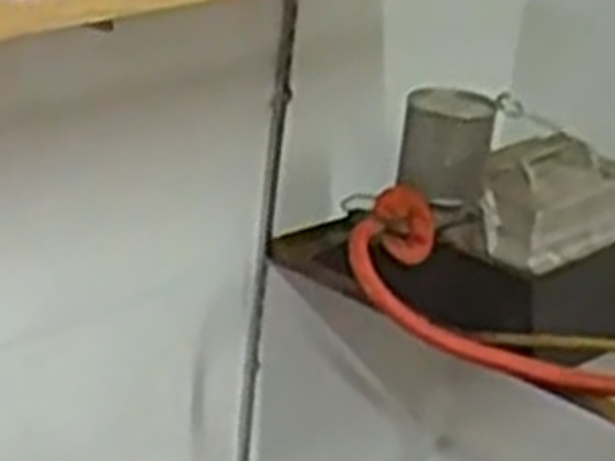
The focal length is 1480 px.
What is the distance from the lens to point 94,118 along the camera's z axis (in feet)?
4.487

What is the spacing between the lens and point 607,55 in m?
1.669

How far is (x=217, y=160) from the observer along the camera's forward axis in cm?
143.8

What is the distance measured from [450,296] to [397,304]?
163 millimetres

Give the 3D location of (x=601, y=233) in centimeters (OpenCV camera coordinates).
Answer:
(28.4, 0.4, 146.6)

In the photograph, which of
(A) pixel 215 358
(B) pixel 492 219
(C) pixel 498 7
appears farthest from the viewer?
(C) pixel 498 7

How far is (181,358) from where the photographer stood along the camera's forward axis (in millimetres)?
1521

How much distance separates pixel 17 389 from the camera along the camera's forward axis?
146.5 centimetres

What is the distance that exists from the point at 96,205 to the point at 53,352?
0.538ft

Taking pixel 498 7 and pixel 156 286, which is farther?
pixel 498 7

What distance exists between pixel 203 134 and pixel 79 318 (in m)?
0.224

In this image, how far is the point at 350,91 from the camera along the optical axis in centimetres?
154.5

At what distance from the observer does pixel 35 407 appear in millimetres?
1481

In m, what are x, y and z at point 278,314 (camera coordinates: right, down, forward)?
(-0.031, 0.088, 1.554)

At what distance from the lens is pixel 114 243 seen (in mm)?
1441

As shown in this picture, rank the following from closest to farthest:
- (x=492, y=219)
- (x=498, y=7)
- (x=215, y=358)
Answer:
(x=492, y=219) → (x=215, y=358) → (x=498, y=7)

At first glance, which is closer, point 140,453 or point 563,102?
point 140,453

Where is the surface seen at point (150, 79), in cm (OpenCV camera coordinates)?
(-14.6, -14.1, 138.0)

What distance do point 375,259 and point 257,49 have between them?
23.0cm

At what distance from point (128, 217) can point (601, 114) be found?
1.920 feet

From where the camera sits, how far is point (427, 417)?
6.241 feet

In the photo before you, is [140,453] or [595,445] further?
[595,445]

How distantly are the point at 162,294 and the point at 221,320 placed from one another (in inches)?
2.99
